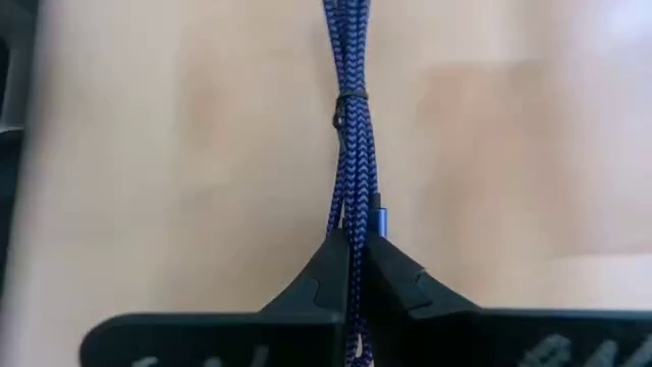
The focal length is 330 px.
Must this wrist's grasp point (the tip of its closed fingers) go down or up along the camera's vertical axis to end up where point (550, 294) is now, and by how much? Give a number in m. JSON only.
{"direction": "down", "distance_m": 0.022}

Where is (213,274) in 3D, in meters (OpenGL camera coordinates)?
(-0.042, -0.033, -0.123)

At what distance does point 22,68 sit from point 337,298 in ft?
0.50

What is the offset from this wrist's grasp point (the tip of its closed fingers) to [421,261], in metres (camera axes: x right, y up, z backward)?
(0.026, -0.010, -0.016)

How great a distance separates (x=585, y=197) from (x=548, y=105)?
0.04 meters

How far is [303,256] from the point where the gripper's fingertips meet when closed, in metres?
0.03

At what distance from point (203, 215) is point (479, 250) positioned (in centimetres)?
10.7

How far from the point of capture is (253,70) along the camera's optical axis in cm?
13.8

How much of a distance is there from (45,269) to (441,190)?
15.2 centimetres

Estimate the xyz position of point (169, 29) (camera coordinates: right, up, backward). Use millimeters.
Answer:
(-67, 68, -141)

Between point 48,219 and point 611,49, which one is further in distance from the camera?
point 611,49

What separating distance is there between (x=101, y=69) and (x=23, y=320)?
0.323 ft

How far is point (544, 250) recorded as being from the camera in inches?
4.99

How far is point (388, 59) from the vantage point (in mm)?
141

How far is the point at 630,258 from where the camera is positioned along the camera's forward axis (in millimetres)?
127

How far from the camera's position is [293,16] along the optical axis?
0.14 metres

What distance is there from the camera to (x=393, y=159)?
132mm

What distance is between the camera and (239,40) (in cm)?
14.1

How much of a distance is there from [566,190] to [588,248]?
0.02 metres

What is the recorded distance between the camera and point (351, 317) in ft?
0.30

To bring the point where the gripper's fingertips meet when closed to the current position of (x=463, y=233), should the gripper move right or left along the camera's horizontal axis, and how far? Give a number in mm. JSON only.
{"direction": "right", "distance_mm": 43}

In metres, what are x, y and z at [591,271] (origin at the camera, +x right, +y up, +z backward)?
(0.102, -0.033, -0.126)

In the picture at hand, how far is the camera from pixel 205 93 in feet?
0.45
